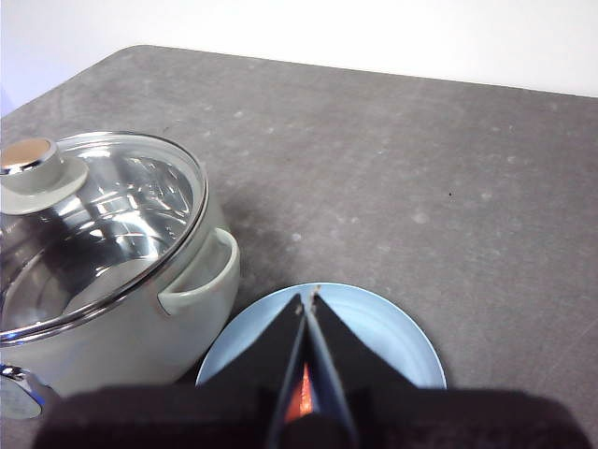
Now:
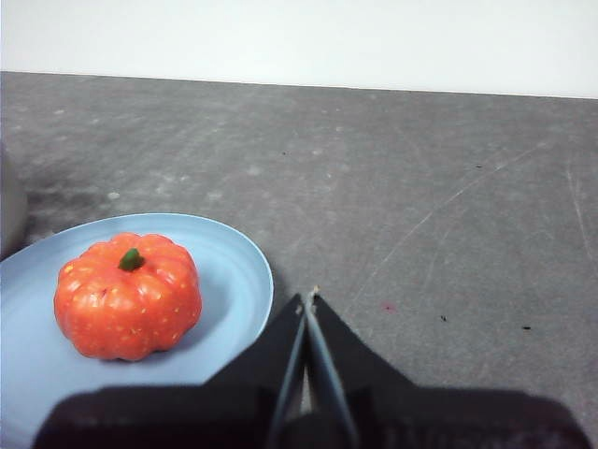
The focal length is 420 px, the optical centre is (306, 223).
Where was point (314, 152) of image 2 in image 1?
[483, 196]
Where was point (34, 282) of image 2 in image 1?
[249, 337]
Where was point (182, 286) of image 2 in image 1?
hidden
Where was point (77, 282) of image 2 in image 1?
hidden
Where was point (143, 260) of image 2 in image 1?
hidden
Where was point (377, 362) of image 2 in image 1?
on the gripper
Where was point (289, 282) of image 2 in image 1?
[456, 377]
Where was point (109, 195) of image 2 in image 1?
[293, 235]
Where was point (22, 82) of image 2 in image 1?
[201, 67]
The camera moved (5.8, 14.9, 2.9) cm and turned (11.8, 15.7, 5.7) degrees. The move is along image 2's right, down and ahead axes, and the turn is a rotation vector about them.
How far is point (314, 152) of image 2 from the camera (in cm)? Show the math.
In image 1: (483, 196)
Lens distortion: small
Without the rotation = (483, 196) rotated by (-11.8, -15.7, -5.7) degrees = (360, 271)
Parallax in y = 271 - 152 = 119 px
Pixels from centre = 271 - 223 = 48 px
Depth = (focal length * move down - pixels from centre * move ahead) / parallax = (420 * 14.9 - 48 * 2.9) / 119 = (6258 - 139.2) / 119 = 6118.8 / 119 = 51.4 cm
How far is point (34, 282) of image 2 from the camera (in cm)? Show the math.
In image 1: (249, 337)
Lens distortion: small
Without the rotation = (249, 337) rotated by (-11.8, -15.7, -5.7) degrees = (132, 464)
Parallax in y = 464 - 282 = 182 px
Pixels from centre = 464 - 223 = 241 px
Depth = (focal length * move down - pixels from centre * move ahead) / parallax = (420 * 14.9 - 241 * 2.9) / 182 = (6258 - 698.9) / 182 = 5559.1 / 182 = 30.5 cm
